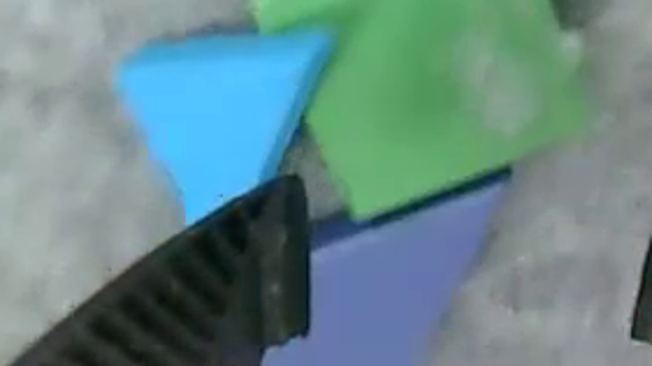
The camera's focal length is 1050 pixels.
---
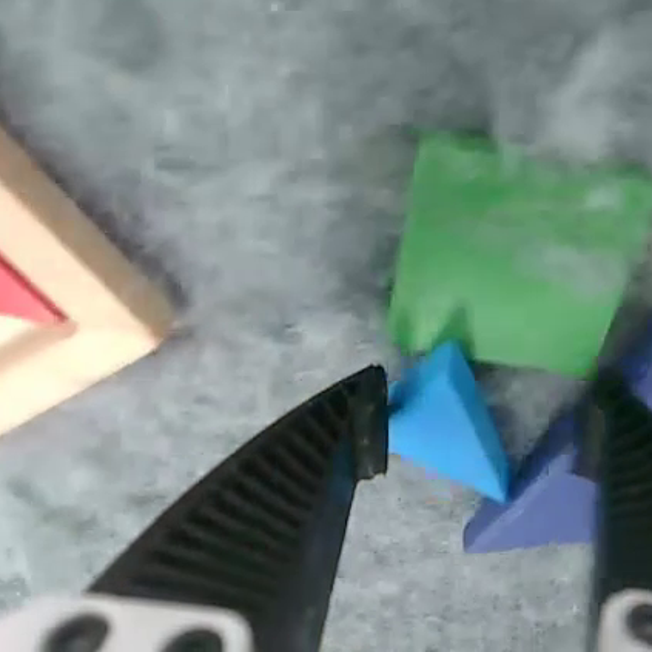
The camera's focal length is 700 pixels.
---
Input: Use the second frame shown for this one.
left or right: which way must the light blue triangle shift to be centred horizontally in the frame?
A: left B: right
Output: A
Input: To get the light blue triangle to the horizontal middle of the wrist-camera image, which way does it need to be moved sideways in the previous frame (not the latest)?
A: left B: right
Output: B
